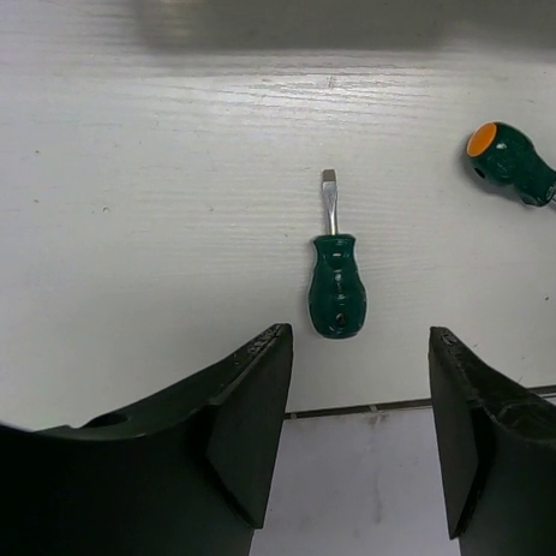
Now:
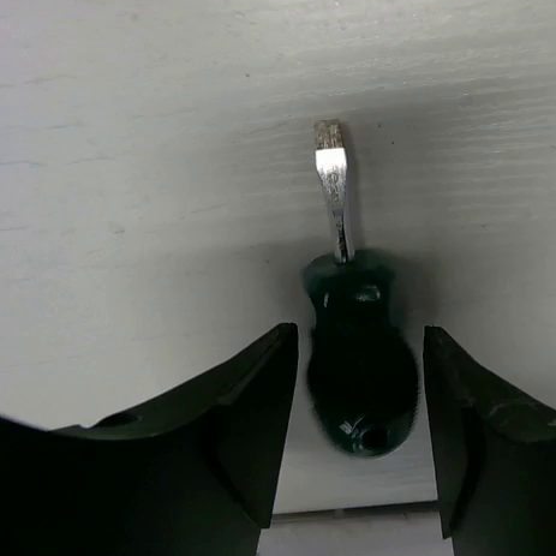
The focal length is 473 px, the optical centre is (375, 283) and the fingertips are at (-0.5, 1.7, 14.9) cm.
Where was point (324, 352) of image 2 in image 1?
[319, 279]
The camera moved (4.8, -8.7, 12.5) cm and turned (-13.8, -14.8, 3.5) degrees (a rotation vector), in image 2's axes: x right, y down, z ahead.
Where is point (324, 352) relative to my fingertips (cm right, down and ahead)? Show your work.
Match in image 1: (319, 279)
Lens distortion: small
With the camera's turn undone = (319, 279) rotated by (13.8, 14.8, -3.5) degrees = (439, 162)
Parallax in y = 162 − 352 = -190 px
Pixels from centre = 162 − 283 = -121 px
Depth = (focal length × move down − pixels from centre × move ahead) / parallax = (473 × (-8.7) − (-121) × 12.5) / (-190) = (-4115.1 − (-1512.5)) / (-190) = -2602.6 / (-190) = 13.7 cm
Right of the camera = (x − centre x) × depth / focal length = (324 − 375) × 13.7 / 473 = -1.5 cm
Down from the camera = (y − centre y) × depth / focal length = (352 − 283) × 13.7 / 473 = 2.0 cm
Offset = (right, down, depth) − fingertips = (-1.5, 2.0, 13.7) − (-0.5, 1.7, 14.9) = (-1.0, 0.3, -1.2) cm
Would the fingertips close on that exact spot? yes
